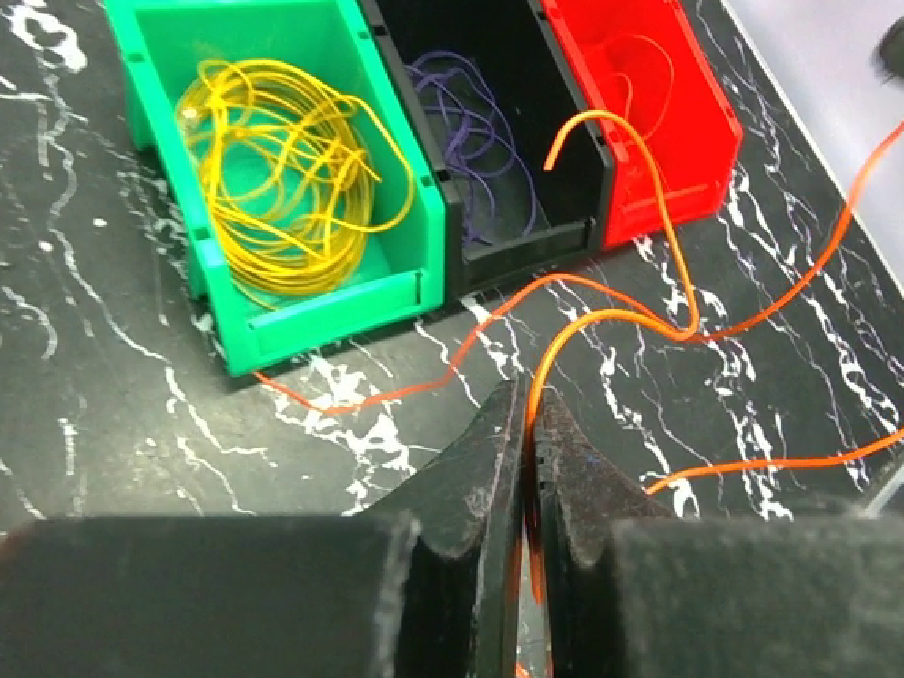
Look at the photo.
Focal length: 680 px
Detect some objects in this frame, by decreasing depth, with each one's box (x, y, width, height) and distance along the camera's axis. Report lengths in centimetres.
- purple cable: [407, 50, 133, 196]; 47.0 cm
- yellow cable: [177, 60, 240, 249]; 38.9 cm

